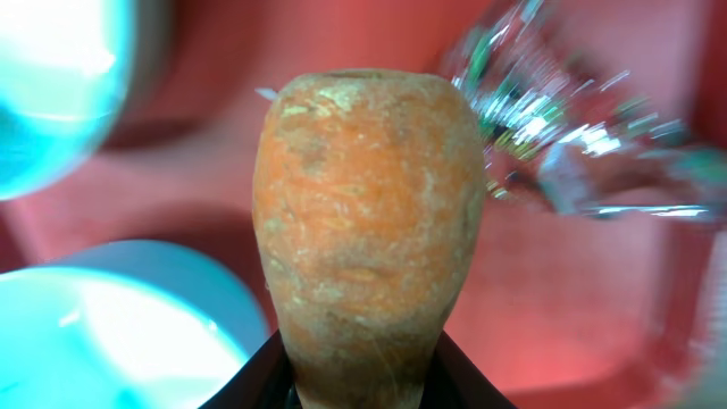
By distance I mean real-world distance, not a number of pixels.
As the crow flies, the spot at pixel [270, 345] to the spot at pixel [253, 88] is 10 centimeters.
The scene depth at the spot at pixel [270, 345] is 8 centimeters.
Measured from the camera, the spot at pixel [556, 359] is 19 centimeters away.
Checking the spot at pixel [607, 74] against the spot at pixel [348, 356], the farther from the camera turns out to be the spot at pixel [607, 74].
The spot at pixel [39, 292] sits 15 centimeters from the camera.
The distance between the camera and the spot at pixel [253, 88] comes out to 14 centimeters.
